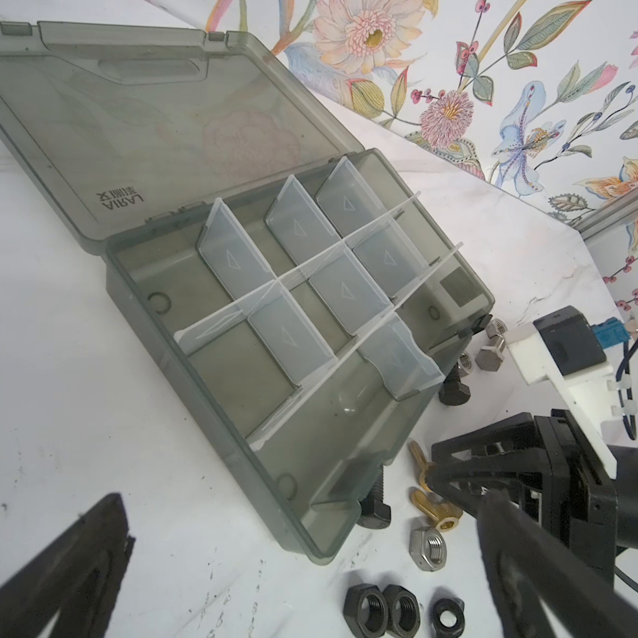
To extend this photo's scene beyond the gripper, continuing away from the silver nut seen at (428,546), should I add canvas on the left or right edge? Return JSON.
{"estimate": "left"}
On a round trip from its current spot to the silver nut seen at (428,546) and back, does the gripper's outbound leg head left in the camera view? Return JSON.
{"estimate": "no"}
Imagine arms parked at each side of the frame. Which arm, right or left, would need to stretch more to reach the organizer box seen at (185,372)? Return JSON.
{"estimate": "right"}
